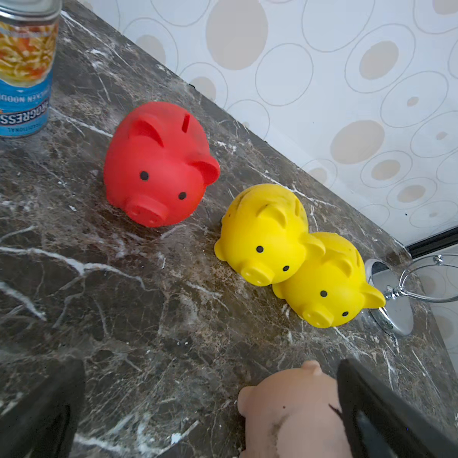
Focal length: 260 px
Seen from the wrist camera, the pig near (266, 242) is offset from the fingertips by 6cm right.
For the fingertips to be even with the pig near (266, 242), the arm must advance 17cm.
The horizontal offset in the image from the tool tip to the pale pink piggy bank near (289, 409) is 6cm right.
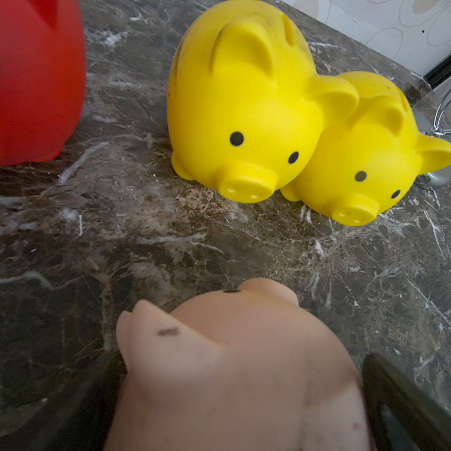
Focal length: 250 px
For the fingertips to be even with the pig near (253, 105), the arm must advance 7cm.
